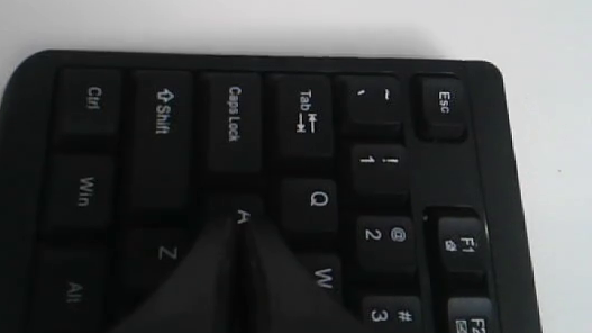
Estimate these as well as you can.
L/R of the keyboard at (x=379, y=162) w.r.t. gripper - right
the keyboard at (x=379, y=162) depth along approach from the gripper tips - 0.031 m
Image up/down needed from the gripper axis for the keyboard at (x=379, y=162) - up
